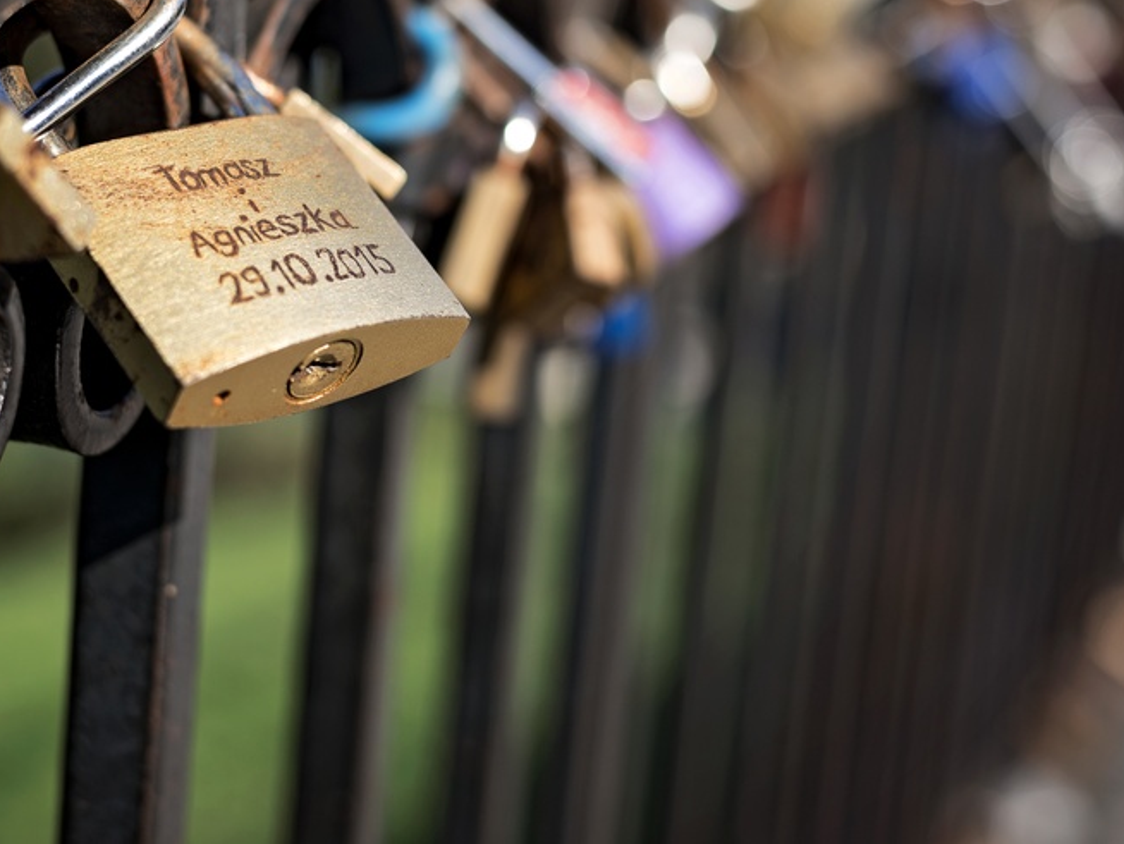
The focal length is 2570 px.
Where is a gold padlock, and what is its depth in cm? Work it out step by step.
Location: (241, 251)
Edge pixels: (62, 79), (378, 385)
Size in pixels = sqrt((378 - 62)**2 + (385 - 79)**2) = 440 px
Actual size ~ 6.4 cm
Depth = focal length * actual size / size in pixels = 2570 * 6.4 / 440 = 37.4 cm
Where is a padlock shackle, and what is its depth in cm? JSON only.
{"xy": [114, 55], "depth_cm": 37.3}
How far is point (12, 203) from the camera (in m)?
0.333
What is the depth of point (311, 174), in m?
0.390
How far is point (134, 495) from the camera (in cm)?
44.7
